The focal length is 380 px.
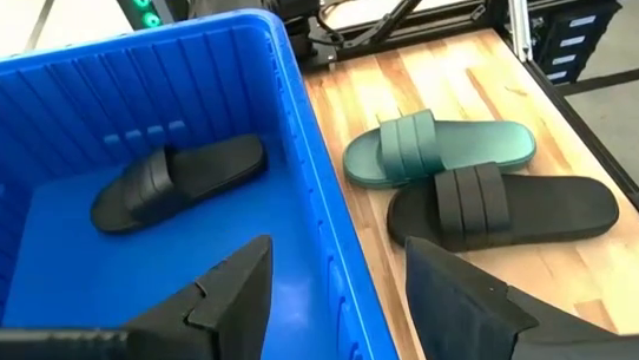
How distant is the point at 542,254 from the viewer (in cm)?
46.3

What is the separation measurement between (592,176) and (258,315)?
1.877 ft

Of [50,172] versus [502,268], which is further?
[50,172]

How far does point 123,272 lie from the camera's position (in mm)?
481

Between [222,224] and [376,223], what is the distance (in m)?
0.21

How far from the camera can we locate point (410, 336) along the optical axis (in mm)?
426

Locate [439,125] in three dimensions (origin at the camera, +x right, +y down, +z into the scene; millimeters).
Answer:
(172, -78, 556)

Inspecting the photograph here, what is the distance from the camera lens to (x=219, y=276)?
2.99 inches

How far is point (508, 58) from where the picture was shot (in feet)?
2.20

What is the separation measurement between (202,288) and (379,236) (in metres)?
0.45

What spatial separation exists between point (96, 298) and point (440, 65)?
2.102 ft

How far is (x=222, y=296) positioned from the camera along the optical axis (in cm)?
6.8

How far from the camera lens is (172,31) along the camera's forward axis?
47.2 cm

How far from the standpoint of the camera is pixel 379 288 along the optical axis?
462 mm

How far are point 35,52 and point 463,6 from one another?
0.71 metres

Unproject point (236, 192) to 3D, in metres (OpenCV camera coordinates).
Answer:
(-0.119, 0.019, 0.545)

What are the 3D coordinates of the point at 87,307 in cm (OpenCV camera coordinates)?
(-28.5, 15.7, 45.5)

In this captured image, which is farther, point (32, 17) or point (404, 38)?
point (32, 17)

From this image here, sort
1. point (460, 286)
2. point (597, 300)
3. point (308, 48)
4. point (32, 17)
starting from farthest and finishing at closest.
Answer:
point (32, 17), point (308, 48), point (597, 300), point (460, 286)

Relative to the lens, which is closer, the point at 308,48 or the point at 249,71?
the point at 249,71

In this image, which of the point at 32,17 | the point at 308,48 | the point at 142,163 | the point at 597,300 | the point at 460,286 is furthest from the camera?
the point at 32,17

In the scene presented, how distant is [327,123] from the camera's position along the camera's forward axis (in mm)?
626

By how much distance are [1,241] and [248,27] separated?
429 mm
